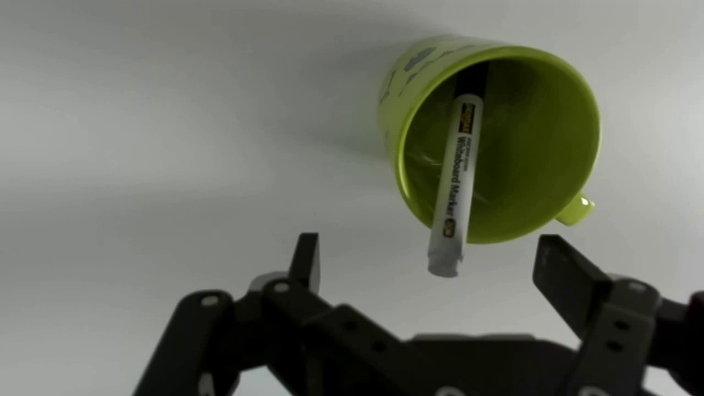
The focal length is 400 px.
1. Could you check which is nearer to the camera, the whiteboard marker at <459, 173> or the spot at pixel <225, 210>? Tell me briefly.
The whiteboard marker at <459, 173>, by the look of it.
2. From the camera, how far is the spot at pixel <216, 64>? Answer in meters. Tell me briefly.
Roughly 0.235 m from the viewpoint.
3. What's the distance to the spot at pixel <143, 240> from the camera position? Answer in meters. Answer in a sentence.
The spot at pixel <143, 240> sits about 0.284 m away.
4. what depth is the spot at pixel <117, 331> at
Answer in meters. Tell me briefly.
About 0.319 m from the camera.
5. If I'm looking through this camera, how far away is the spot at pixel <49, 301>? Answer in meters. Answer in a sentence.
It's roughly 0.303 m from the lens.
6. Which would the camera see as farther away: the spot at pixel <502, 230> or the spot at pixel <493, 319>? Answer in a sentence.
The spot at pixel <493, 319> is more distant.
